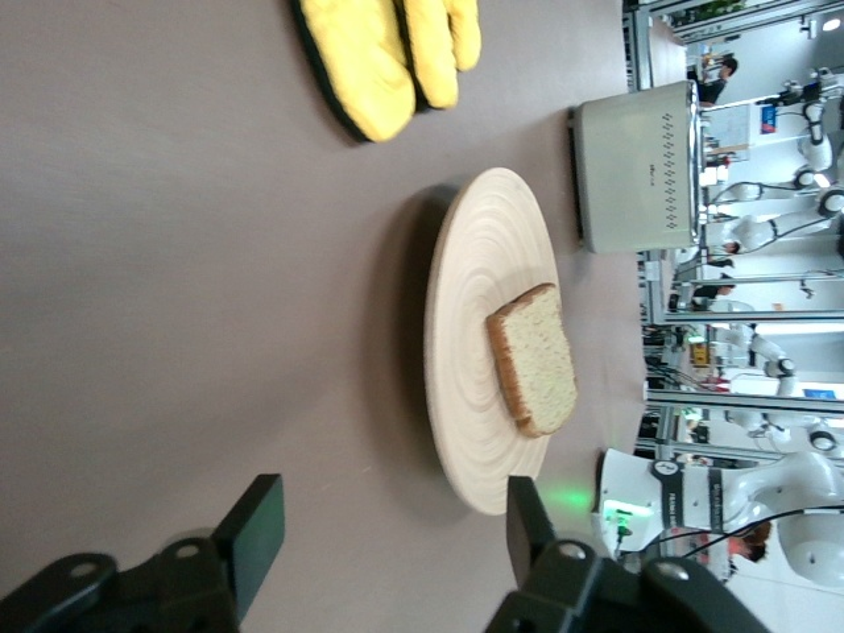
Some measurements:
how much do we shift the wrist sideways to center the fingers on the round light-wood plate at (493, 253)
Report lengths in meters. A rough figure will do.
Right by 0.07 meters.
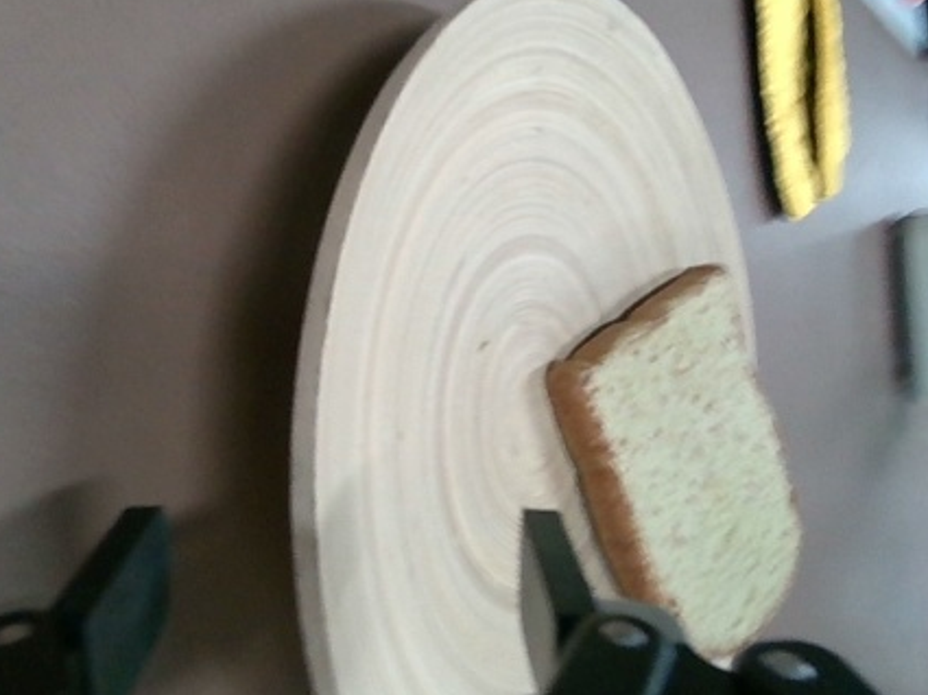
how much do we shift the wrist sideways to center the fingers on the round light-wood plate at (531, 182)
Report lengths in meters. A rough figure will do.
Right by 0.06 meters.
